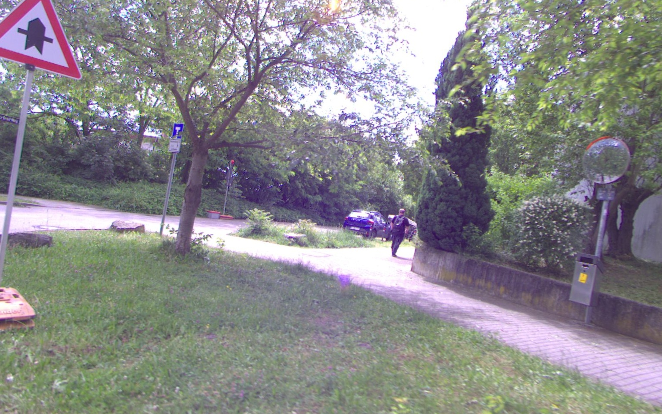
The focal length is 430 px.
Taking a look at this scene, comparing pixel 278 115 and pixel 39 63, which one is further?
pixel 278 115

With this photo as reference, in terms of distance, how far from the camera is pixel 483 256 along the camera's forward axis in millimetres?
10477

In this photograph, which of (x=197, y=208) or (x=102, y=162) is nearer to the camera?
(x=197, y=208)

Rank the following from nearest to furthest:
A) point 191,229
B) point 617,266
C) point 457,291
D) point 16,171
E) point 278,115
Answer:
point 191,229, point 278,115, point 457,291, point 617,266, point 16,171

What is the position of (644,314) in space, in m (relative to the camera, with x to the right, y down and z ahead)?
(5.21, 1.72, 7.22)

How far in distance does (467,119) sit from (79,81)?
30.1 feet

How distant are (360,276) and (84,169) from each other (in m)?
16.9

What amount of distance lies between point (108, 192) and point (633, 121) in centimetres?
1902

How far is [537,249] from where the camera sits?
30.0 feet

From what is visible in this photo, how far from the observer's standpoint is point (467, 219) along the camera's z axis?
10.9 meters

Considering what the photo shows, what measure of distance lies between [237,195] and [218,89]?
15125mm

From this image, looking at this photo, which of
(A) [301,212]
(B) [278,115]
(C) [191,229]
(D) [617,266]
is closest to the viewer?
(C) [191,229]

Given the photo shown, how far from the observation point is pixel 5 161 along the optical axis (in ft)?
57.9

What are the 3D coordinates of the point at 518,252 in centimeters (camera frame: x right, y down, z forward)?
(446, 103, 1027)

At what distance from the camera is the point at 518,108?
323 cm

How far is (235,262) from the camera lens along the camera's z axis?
8470mm

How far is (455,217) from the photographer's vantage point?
1067 centimetres

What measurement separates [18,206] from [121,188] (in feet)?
15.1

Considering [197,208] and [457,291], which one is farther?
[457,291]

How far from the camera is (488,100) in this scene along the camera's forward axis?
3.33 m

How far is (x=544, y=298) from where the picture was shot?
8635mm

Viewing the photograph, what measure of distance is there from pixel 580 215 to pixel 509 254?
2.49 metres

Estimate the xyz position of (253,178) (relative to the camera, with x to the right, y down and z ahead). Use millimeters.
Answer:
(-4838, -1691, 26715)
